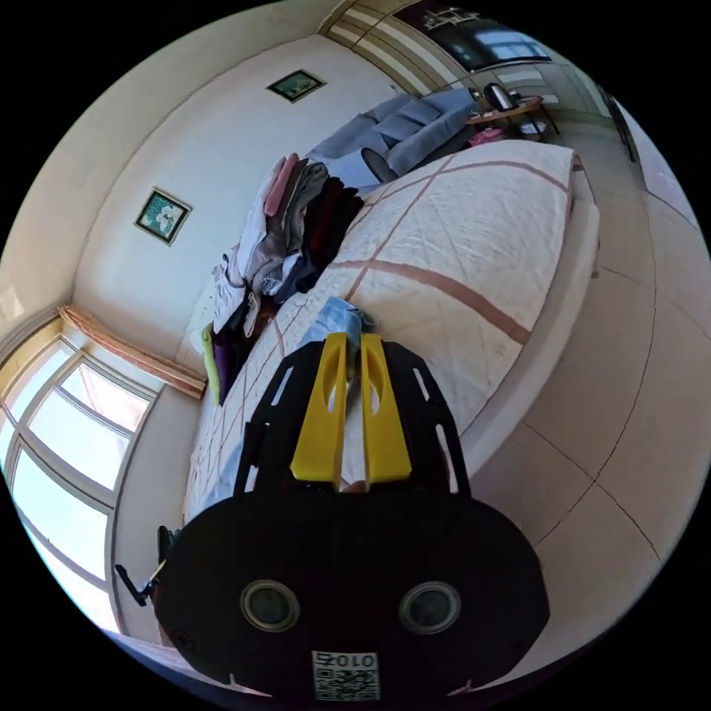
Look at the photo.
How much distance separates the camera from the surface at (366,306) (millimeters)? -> about 228mm
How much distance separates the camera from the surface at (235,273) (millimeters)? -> about 536mm
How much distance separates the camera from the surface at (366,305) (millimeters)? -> about 225mm
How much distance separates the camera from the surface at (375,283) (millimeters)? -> about 231mm
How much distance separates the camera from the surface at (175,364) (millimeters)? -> about 1910mm
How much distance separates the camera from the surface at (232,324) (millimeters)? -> about 649mm
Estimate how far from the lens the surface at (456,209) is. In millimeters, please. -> about 172mm
